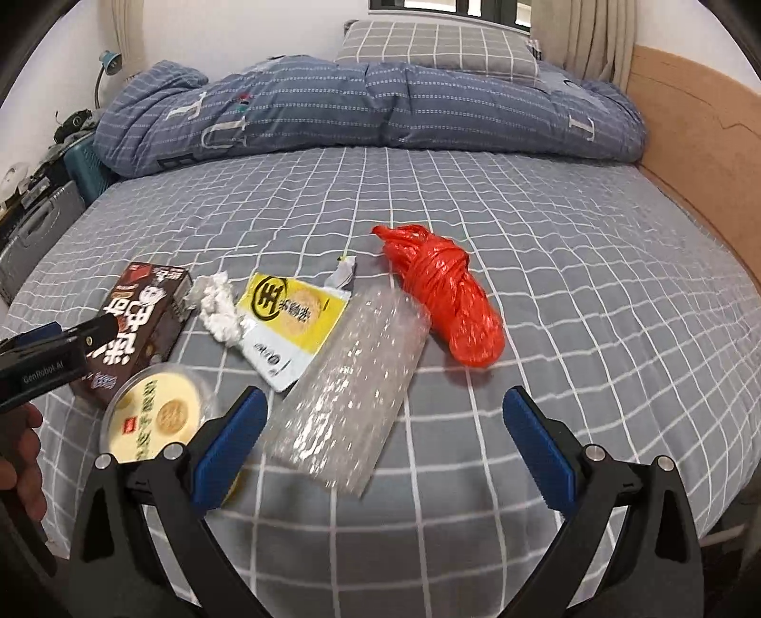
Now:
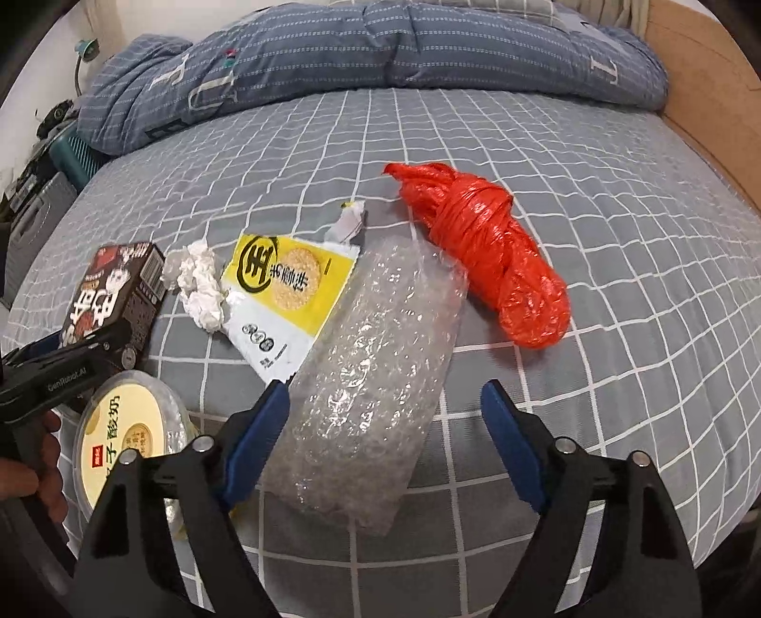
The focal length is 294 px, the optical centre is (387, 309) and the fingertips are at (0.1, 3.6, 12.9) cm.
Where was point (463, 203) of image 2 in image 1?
[428, 260]
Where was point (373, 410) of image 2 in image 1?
[350, 411]
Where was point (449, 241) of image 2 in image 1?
[416, 288]
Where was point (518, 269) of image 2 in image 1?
[464, 309]
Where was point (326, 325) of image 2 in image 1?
[322, 348]
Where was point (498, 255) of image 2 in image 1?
[451, 299]
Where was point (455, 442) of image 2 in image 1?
[415, 438]
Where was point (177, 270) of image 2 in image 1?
[200, 293]
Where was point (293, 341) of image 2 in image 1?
[296, 358]
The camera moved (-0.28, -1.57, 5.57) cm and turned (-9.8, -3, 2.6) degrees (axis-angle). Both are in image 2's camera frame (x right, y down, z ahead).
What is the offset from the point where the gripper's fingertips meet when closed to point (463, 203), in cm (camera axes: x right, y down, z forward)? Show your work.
Same point in image 1: (428, 260)
Lens distortion: too large to triangulate
Estimated depth ≈ 15.8 cm
Right of the camera ≈ 4.4 cm
Down from the camera ≈ -6.2 cm
From the fingertips = (right, down, depth) - fingertips = (4.4, -6.2, 15.8) - (0.1, 3.6, 12.9) = (4.3, -9.8, 2.9) cm
Between the fingers? no
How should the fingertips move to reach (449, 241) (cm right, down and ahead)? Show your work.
Same point in image 1: (416, 288)
Lens distortion: too large to triangulate
Estimated depth ≈ 16.6 cm
Right of the camera ≈ 3.6 cm
Down from the camera ≈ -4.0 cm
From the fingertips = (right, down, depth) - fingertips = (3.6, -4.0, 16.6) - (0.1, 3.6, 12.9) = (3.5, -7.6, 3.7) cm
Between the fingers? no
